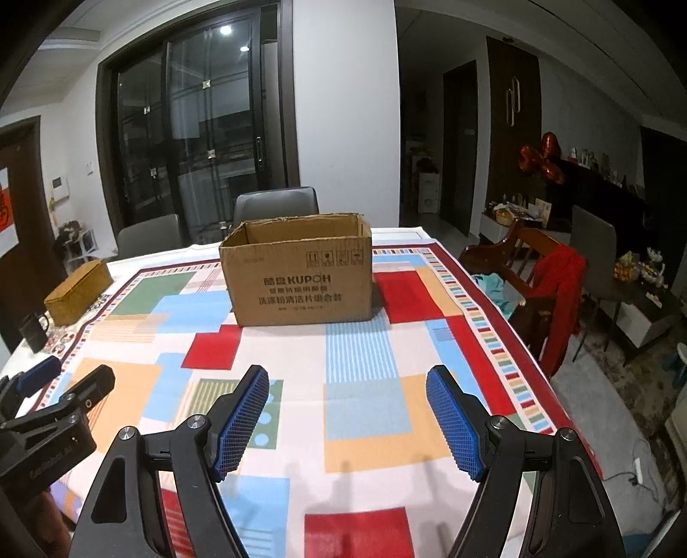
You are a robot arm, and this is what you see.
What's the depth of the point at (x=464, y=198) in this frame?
Depth: 278.4 cm.
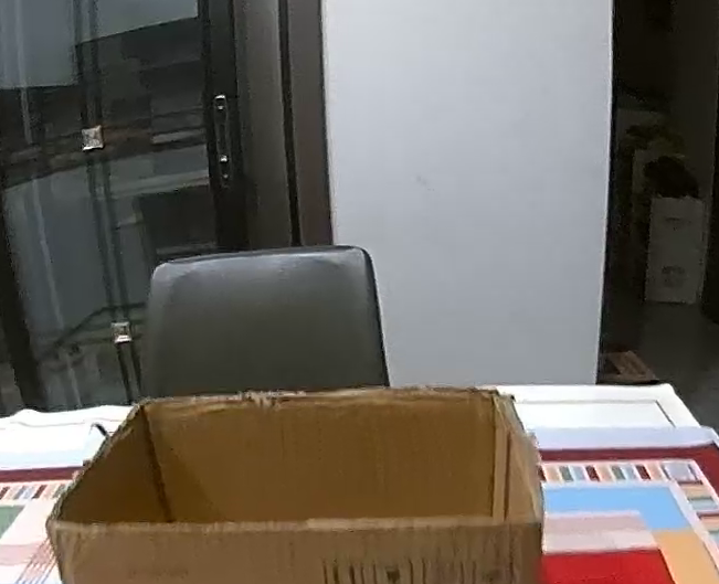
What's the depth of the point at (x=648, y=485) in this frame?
Depth: 54.1 cm.
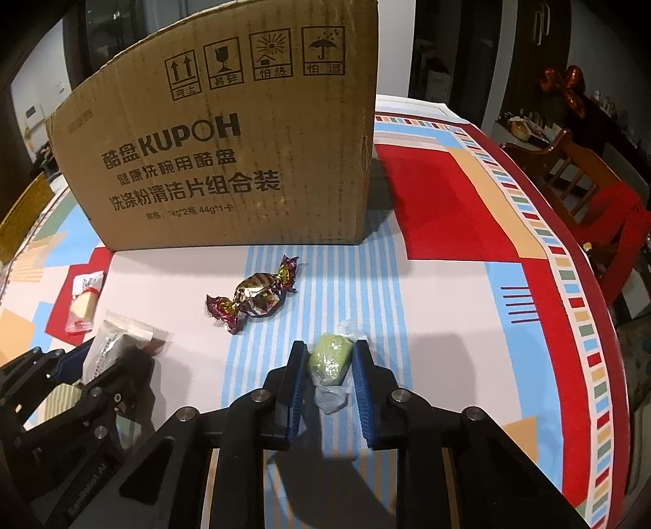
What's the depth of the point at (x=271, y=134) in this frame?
Depth: 10.1 cm.
